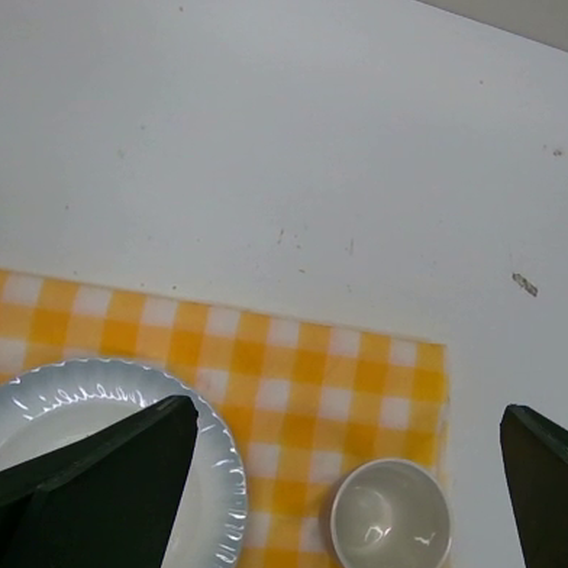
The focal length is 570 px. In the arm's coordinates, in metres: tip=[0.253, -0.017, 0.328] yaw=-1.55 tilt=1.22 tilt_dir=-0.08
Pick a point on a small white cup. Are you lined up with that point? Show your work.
Small white cup: at (389, 520)
Spot straight below the gripper: (256, 494)
Error right in the image ≈ 0.096 m
Error up in the image ≈ -0.019 m
Image right, in the arm's axes = (cos(yaw), sin(yaw)) = (cos(-1.55), sin(-1.55)) = (0.021, -1.000)
Image up, in the arm's axes = (-sin(yaw), cos(yaw)) = (1.000, 0.021)
Move = error right × image right + error up × image up = 0.096 × (0.021, -1.000) + (-0.019) × (1.000, 0.021) = (-0.017, -0.096) m
New position = tip + move = (0.253, -0.017) + (-0.017, -0.096) = (0.236, -0.113) m
Length of the move = √((-0.017)² + (-0.096)²) = 0.097 m
Lined up (within 0.02 m)? 0.097 ≥ 0.02, so no
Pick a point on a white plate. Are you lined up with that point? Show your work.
White plate: at (60, 402)
Spot straight below the gripper: (256, 494)
Error right in the image ≈ -0.142 m
Error up in the image ≈ 0.057 m
Image right, in the arm's axes = (cos(yaw), sin(yaw)) = (cos(-1.55), sin(-1.55)) = (0.021, -1.000)
Image up, in the arm's axes = (-sin(yaw), cos(yaw)) = (1.000, 0.021)
Move = error right × image right + error up × image up = -0.142 × (0.021, -1.000) + 0.057 × (1.000, 0.021) = (0.054, 0.143) m
New position = tip + move = (0.253, -0.017) + (0.054, 0.143) = (0.307, 0.126) m
Length of the move = √(0.054² + 0.143²) = 0.153 m
Lined up (within 0.02 m)? 0.153 ≥ 0.02, so no
